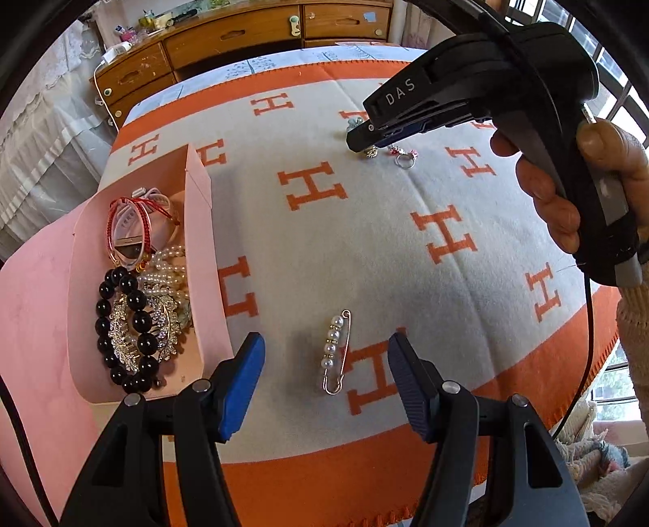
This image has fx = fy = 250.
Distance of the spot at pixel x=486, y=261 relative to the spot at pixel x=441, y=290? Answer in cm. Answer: approx. 5.4 cm
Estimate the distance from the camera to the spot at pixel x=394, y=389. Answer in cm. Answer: approx. 14.2 cm
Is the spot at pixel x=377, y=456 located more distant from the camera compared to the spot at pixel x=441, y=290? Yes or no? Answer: no
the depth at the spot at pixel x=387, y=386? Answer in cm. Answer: approx. 14.3 cm
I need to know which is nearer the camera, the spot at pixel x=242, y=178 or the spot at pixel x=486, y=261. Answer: the spot at pixel x=486, y=261
